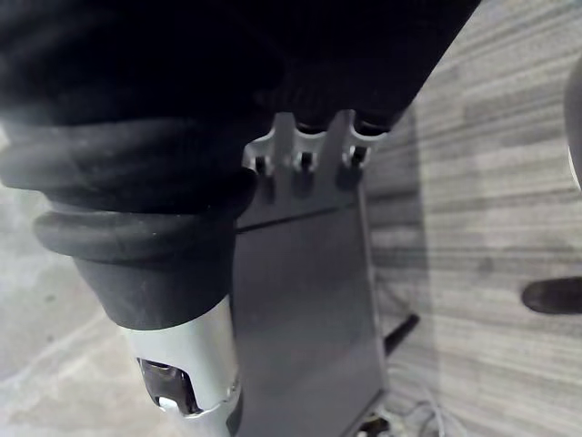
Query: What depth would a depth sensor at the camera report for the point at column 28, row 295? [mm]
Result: 252
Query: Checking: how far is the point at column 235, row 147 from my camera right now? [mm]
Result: 57
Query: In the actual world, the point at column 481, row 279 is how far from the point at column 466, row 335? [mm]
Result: 148
